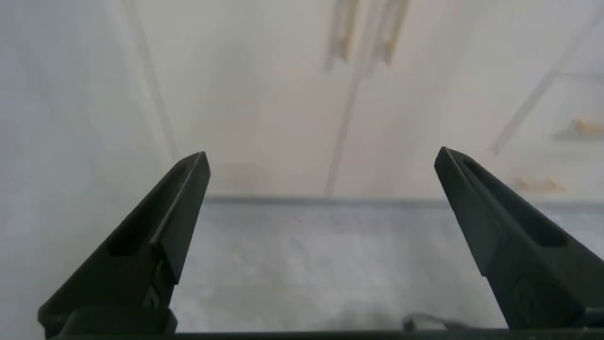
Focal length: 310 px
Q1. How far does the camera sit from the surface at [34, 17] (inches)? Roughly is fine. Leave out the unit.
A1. 15

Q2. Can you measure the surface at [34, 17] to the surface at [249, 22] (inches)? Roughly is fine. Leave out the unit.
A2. 11

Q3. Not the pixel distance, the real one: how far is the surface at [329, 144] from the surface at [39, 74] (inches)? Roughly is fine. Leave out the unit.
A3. 21

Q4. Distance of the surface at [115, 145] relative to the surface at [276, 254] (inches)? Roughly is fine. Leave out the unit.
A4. 19

